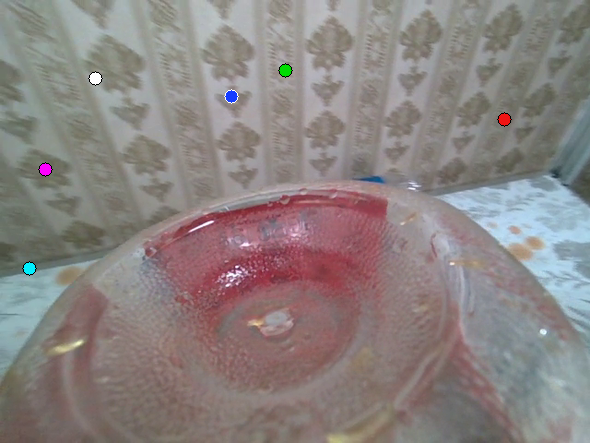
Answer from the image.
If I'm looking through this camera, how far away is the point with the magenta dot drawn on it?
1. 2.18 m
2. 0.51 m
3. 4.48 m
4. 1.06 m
2
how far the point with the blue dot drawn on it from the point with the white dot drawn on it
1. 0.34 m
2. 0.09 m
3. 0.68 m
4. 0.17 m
4
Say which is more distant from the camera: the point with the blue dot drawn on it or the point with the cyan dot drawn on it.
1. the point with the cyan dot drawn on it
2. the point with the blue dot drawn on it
1
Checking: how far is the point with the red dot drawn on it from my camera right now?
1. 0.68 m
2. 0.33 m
1
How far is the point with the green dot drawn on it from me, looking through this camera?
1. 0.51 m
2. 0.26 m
1
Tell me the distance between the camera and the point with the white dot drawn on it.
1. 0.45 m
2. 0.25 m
1
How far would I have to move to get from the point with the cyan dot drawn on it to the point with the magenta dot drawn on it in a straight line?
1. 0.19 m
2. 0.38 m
1
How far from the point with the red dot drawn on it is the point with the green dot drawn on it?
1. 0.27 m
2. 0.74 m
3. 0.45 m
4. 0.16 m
3
